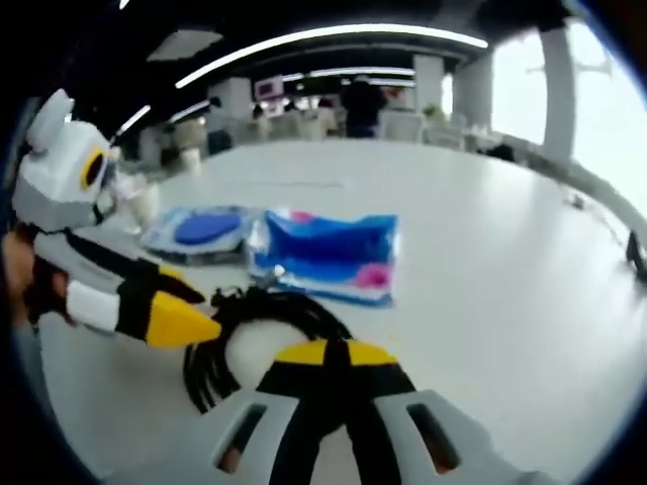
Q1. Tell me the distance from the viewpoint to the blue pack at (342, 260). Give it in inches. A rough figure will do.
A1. 8 inches.

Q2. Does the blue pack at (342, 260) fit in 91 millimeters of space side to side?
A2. No.

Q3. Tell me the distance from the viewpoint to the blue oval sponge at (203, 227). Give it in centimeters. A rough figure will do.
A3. 24 centimeters.

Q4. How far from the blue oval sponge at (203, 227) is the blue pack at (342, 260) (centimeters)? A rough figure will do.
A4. 19 centimeters.

